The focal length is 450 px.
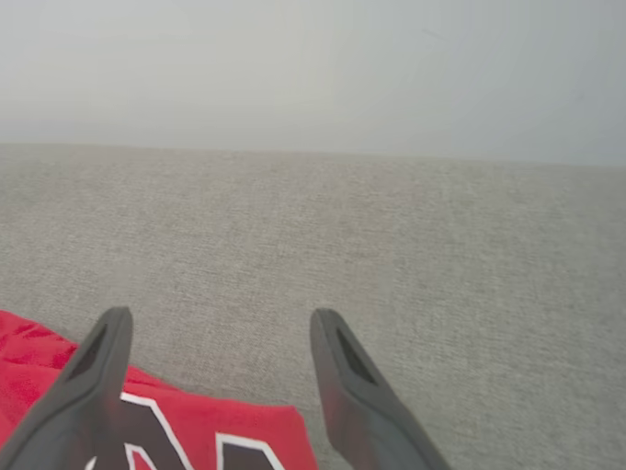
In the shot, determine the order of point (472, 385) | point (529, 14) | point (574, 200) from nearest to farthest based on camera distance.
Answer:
point (472, 385) → point (574, 200) → point (529, 14)

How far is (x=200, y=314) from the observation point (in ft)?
0.799

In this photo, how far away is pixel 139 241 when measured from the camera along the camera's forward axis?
0.944 feet

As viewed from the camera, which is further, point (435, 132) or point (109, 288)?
point (435, 132)

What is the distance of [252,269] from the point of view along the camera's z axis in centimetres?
26.7

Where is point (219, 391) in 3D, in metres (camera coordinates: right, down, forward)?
(-0.044, 0.074, 0.211)

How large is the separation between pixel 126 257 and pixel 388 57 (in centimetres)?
35.1

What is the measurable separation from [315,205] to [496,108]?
0.292m

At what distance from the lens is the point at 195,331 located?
9.26 inches

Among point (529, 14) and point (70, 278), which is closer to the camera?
point (70, 278)

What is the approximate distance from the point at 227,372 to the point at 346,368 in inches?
5.59

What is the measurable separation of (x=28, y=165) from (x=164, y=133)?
23.4 centimetres

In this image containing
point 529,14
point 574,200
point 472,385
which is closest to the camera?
point 472,385

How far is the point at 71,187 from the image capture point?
34.6cm

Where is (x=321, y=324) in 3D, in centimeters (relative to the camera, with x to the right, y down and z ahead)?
(0.2, 2.0, 10.3)

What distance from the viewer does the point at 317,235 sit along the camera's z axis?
11.42 inches

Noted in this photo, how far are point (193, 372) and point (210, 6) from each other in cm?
40.9

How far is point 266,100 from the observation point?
1.785ft

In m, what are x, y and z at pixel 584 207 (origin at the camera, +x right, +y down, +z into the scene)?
(0.160, -0.016, 0.312)

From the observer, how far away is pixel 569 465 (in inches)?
7.69

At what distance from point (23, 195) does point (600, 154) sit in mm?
565

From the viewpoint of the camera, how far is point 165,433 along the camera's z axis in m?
0.149
